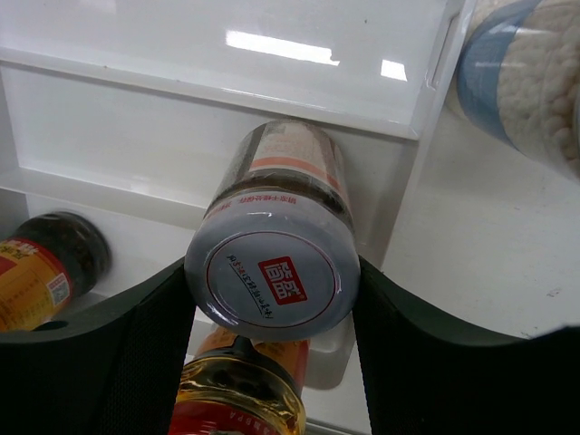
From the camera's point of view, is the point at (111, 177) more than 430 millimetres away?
Nope

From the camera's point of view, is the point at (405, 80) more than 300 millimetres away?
Nope

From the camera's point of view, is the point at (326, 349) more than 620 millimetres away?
Nope

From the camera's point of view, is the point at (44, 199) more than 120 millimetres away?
Yep

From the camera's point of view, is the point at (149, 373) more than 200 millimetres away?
Nope

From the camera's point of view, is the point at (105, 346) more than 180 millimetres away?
Nope

